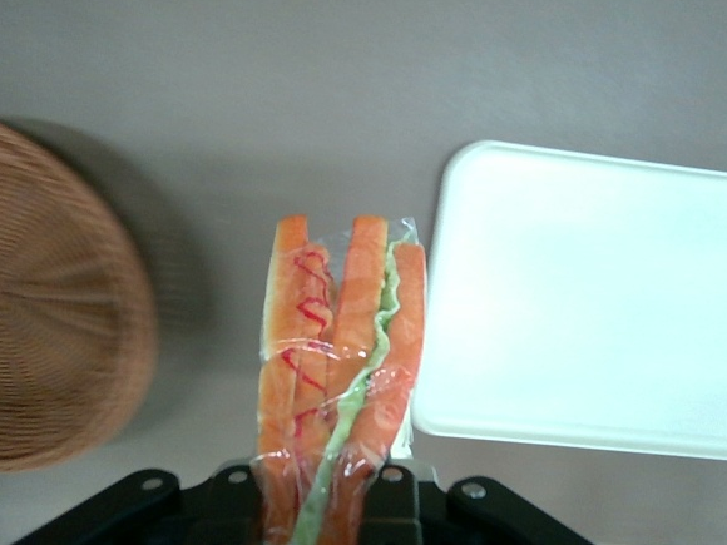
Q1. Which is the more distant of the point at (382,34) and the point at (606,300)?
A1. The point at (606,300).

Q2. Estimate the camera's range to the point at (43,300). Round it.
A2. 41 centimetres.

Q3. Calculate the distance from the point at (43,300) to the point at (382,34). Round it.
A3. 35 centimetres.

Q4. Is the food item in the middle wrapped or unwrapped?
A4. It is wrapped in clear plastic.

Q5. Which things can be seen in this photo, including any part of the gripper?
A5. A wicker basket, toy-like hot dogs or sandwiches in clear plastic, a white tray and a black gripper are in view.

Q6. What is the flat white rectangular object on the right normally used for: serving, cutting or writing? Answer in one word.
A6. Serving

